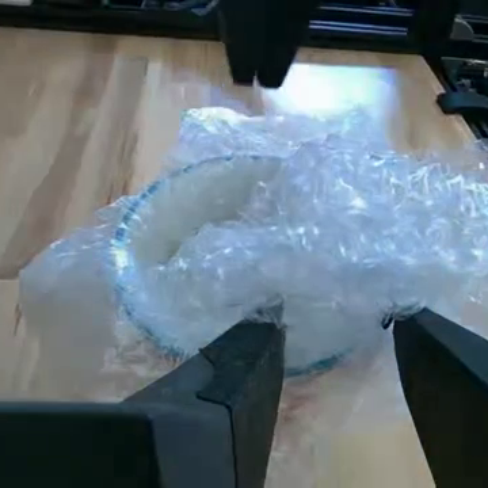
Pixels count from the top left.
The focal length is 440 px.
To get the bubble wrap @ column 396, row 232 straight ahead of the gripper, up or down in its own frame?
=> up
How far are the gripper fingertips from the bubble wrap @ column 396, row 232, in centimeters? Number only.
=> 2.8
